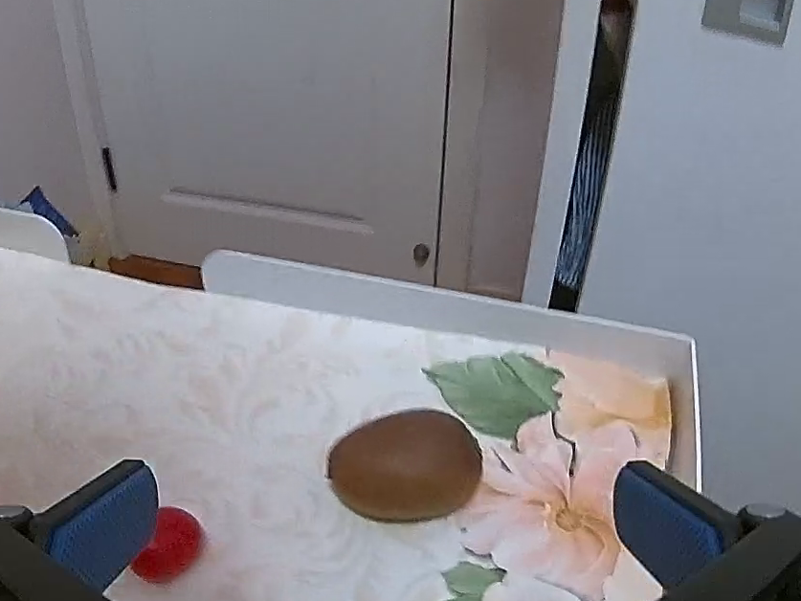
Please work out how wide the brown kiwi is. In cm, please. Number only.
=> 6.7
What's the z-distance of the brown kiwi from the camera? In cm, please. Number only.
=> 29.2
